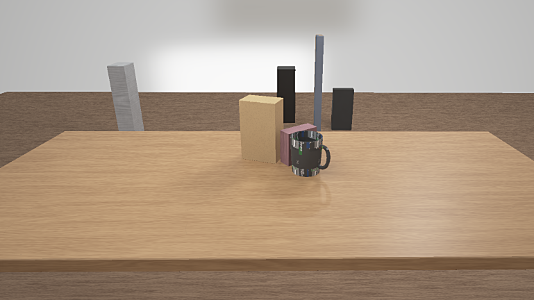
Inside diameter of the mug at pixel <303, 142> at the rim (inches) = 3.1
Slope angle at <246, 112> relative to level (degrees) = 90
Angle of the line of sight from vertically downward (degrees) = 67
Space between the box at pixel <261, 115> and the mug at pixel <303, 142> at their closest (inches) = 2.0
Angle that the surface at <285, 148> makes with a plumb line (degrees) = 0
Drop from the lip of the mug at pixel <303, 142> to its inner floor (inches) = 3.8
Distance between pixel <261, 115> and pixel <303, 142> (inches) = 5.9
